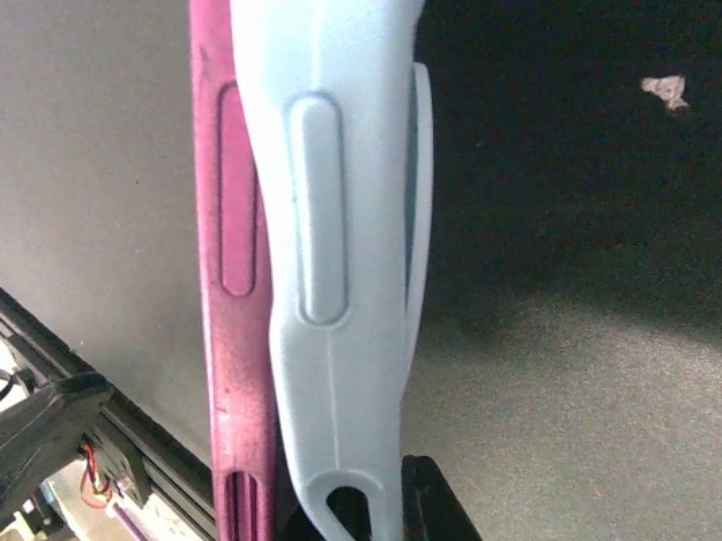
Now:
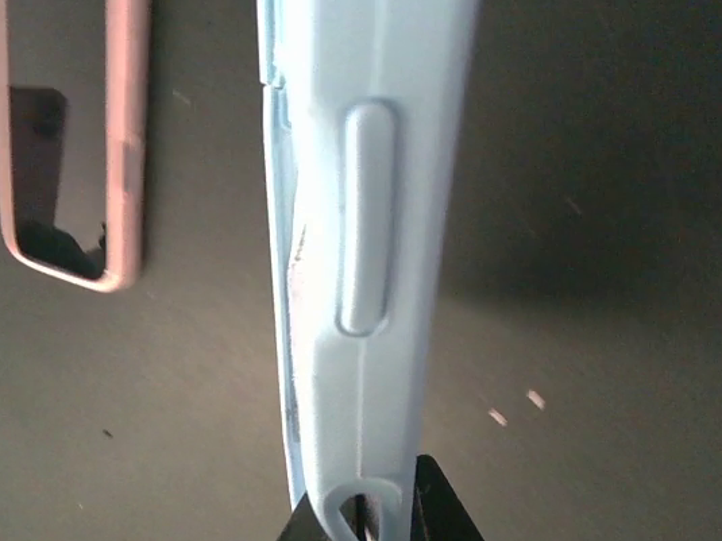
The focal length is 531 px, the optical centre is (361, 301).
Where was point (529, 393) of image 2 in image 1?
out of view
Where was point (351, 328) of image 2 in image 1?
moved
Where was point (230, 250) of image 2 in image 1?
out of view
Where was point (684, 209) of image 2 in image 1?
out of view
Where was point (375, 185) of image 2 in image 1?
moved
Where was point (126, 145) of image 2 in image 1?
out of view
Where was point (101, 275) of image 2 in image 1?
out of view
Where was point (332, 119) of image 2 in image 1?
moved
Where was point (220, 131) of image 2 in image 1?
out of view
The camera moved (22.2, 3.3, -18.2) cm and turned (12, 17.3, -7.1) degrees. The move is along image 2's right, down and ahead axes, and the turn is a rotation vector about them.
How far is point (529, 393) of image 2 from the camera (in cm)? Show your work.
Same point in image 1: out of view, so can't triangulate
Estimated depth ~ 16.3 cm
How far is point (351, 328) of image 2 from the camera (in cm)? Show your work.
Same point in image 1: it moved, so can't triangulate
Estimated depth ~ 5.0 cm
